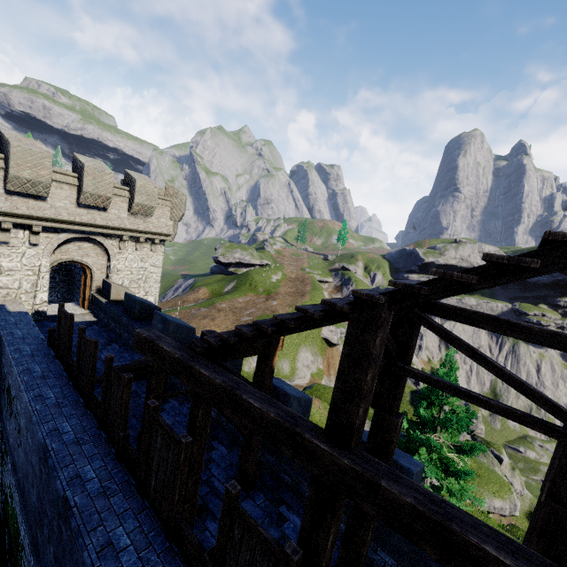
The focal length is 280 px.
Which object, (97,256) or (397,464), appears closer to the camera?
(397,464)

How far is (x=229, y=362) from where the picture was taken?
9.45m

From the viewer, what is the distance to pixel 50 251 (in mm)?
13398

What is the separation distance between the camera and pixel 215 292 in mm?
56250

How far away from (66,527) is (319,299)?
4873 cm

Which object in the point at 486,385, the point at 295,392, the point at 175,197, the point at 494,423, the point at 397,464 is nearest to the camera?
the point at 397,464

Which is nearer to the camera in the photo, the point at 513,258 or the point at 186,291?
the point at 513,258

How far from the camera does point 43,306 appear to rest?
44.6 feet

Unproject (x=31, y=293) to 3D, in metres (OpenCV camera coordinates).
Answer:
(-11.76, 0.48, 13.23)

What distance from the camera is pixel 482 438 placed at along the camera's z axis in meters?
34.8

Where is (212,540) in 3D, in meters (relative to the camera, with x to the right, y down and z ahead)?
(-1.34, 4.85, 5.34)

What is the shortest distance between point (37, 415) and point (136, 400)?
2923mm

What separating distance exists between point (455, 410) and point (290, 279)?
4664 centimetres

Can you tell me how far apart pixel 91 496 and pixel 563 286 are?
87009 mm

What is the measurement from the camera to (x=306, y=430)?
323cm

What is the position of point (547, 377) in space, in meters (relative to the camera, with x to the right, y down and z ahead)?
(57.37, 20.47, 61.50)

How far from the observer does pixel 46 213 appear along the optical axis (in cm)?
1262

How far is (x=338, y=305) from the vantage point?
3020mm

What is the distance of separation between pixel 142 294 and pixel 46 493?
13939 millimetres

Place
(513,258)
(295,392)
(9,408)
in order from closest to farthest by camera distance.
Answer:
1. (513,258)
2. (295,392)
3. (9,408)

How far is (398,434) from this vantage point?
13.7ft

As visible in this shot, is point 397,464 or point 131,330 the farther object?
point 131,330

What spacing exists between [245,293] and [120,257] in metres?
35.1
